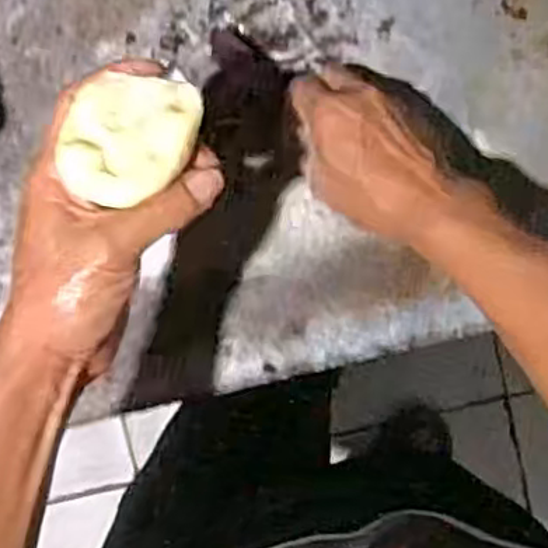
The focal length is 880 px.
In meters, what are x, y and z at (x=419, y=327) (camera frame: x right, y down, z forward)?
(0.106, 0.039, 0.634)

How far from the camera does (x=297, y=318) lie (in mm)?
630

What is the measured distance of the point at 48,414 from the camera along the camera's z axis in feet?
1.37

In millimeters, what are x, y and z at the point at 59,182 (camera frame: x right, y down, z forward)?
(-98, -42, 407)

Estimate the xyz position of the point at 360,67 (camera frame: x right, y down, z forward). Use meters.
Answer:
(0.061, -0.144, 0.608)

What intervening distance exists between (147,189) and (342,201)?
129 mm

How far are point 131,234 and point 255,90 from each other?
238 mm

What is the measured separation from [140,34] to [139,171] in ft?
0.75

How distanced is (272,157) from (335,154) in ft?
0.40

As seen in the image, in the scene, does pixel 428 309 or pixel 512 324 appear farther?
pixel 428 309

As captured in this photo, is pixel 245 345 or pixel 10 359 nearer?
pixel 10 359

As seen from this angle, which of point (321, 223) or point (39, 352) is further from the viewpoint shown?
point (321, 223)

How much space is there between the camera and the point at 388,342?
0.63m

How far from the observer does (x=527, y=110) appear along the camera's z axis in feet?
1.99

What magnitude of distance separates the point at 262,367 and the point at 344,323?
0.219 feet

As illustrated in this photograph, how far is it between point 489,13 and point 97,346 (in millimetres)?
362

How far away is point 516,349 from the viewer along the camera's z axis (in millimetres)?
438

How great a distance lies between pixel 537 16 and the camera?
23.65 inches

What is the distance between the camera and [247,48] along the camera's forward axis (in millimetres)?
606

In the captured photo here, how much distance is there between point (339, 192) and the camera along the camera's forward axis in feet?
1.63

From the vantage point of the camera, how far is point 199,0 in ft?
1.97
